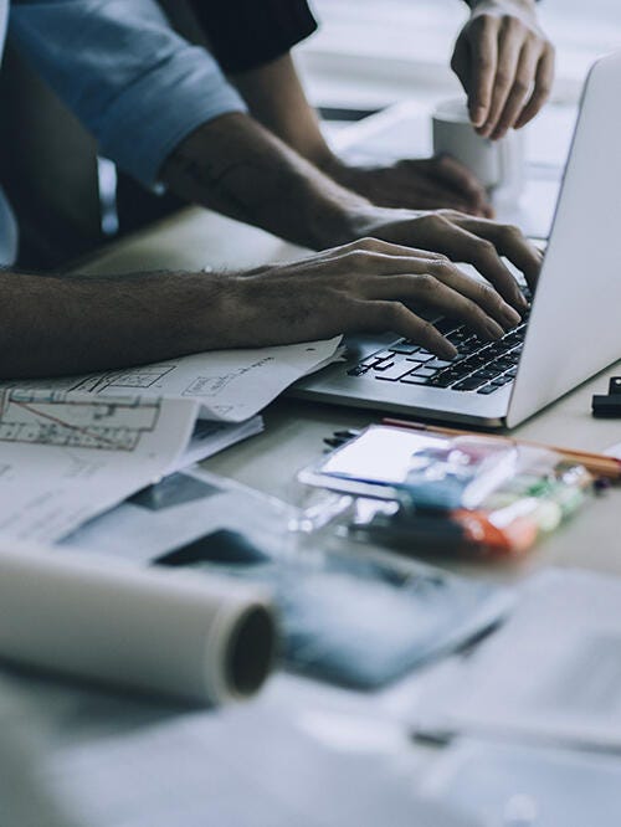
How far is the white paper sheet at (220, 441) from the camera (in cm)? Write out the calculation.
Edges: (177, 467), (264, 424)
Actual span: about 5.2 cm
Span in the image = sqrt((264 - 177)^2 + (467 - 424)^2) = 97 px
Focal length: about 1940 px
Distance = focal length * actual span / span in the image = 1940 * 5.2 / 97 = 104.0 cm
